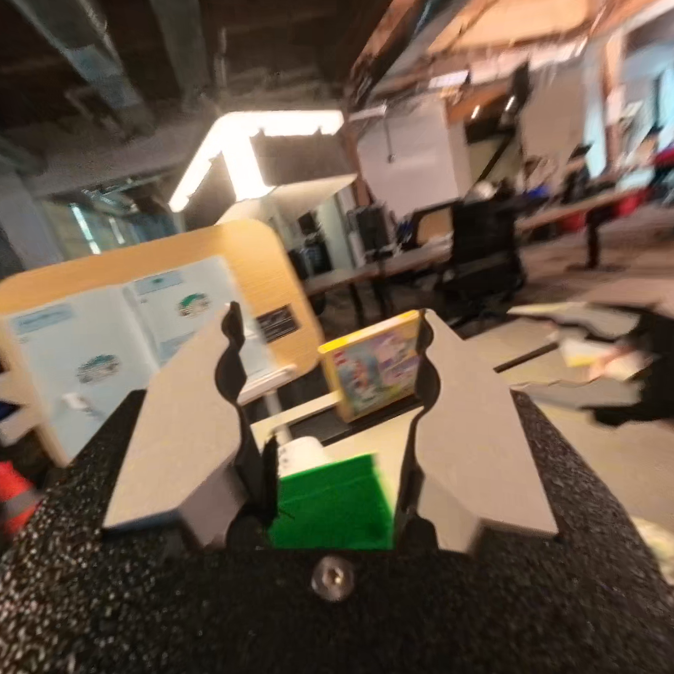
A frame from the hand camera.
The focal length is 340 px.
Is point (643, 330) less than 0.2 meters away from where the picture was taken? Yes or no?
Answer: No.
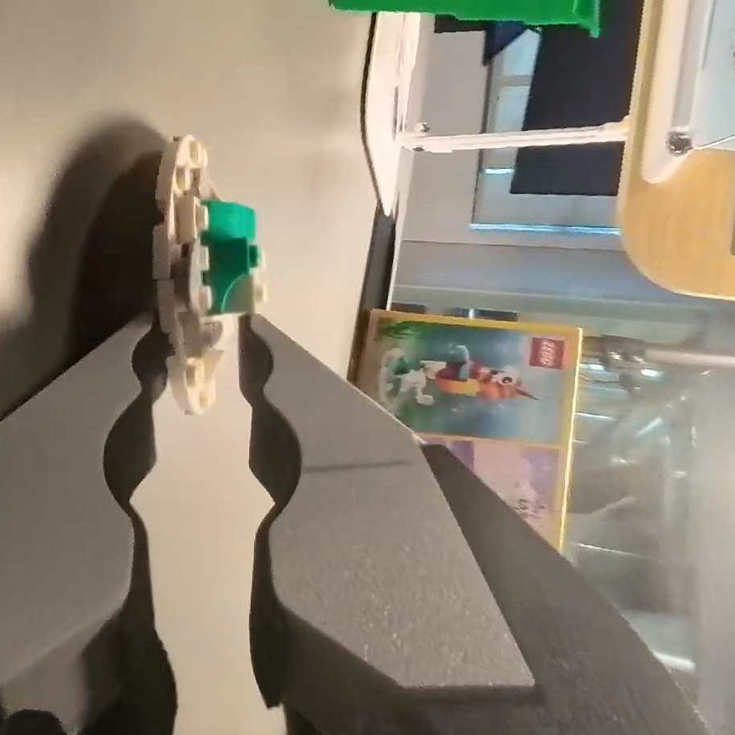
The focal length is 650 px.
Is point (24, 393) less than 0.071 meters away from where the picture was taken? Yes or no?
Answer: No.
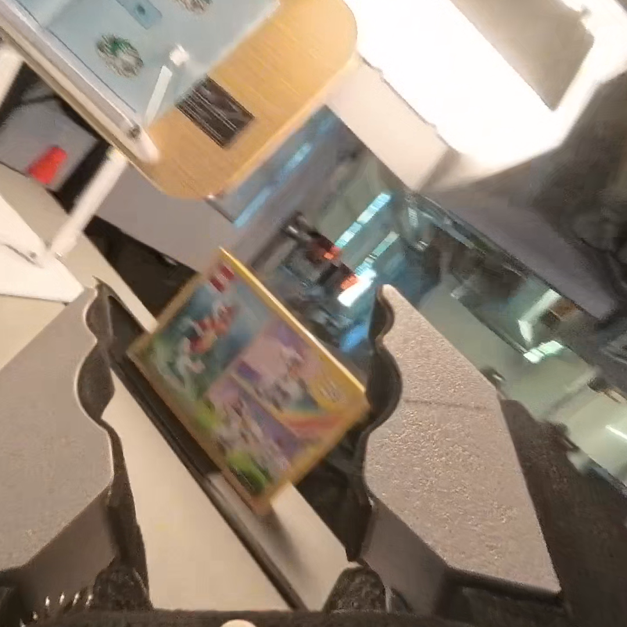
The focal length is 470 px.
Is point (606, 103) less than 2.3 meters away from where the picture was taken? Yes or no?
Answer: No.
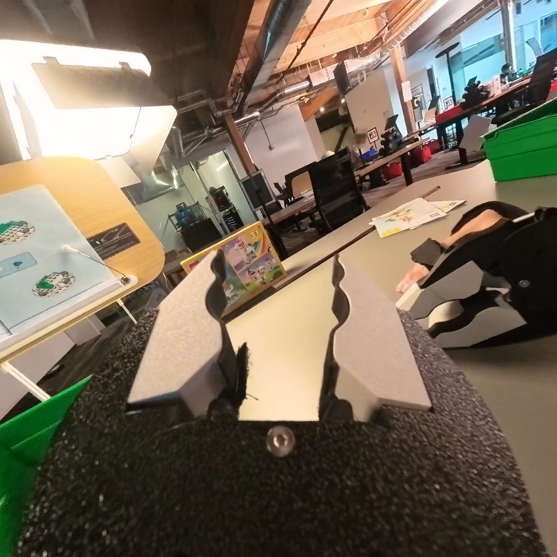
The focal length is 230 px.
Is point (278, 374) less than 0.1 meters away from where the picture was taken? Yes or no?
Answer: No.
